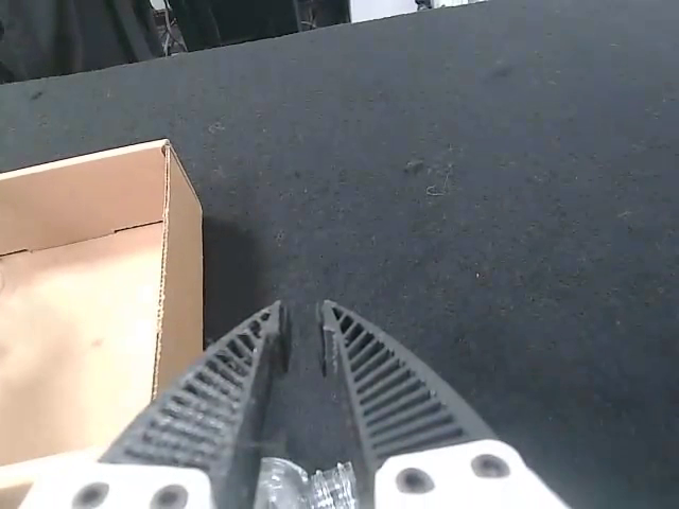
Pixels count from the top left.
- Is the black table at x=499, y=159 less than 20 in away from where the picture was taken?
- yes
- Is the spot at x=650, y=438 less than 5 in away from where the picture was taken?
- no
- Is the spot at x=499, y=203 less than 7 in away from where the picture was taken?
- no
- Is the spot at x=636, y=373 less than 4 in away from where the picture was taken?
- no
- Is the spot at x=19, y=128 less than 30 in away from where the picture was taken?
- yes
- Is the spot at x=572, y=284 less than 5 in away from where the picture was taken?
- no
